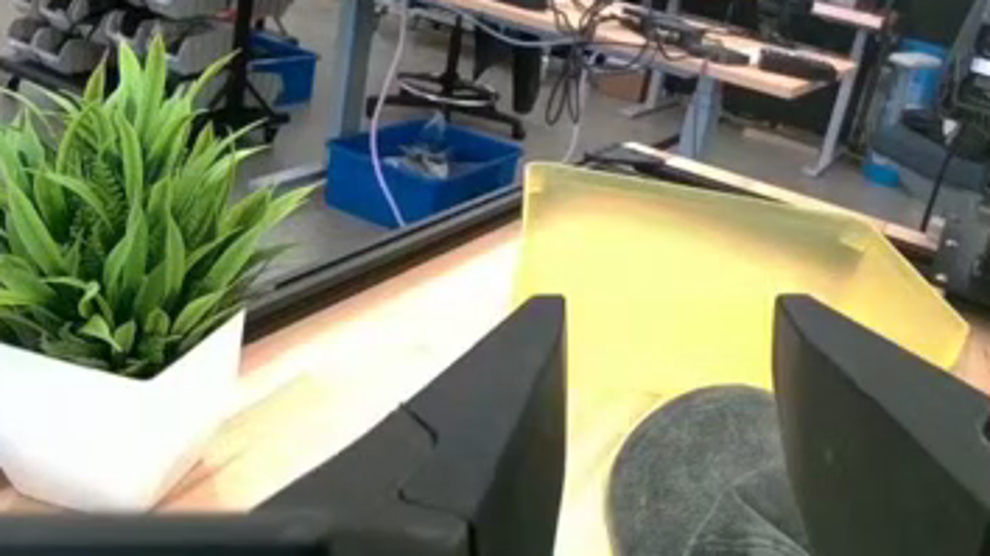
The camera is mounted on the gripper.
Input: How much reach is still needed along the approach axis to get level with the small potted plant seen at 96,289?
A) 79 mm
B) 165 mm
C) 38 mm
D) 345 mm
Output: B) 165 mm
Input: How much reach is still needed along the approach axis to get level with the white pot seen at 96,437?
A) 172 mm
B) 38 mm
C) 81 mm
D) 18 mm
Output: A) 172 mm
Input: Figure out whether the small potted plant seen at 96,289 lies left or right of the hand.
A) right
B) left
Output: B) left
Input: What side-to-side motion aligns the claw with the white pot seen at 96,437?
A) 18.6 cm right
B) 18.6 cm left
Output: B) 18.6 cm left
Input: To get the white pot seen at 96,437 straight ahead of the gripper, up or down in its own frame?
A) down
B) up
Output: A) down
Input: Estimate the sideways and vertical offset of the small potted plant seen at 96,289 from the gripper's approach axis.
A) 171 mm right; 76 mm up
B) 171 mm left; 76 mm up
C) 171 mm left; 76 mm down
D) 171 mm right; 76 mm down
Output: C) 171 mm left; 76 mm down
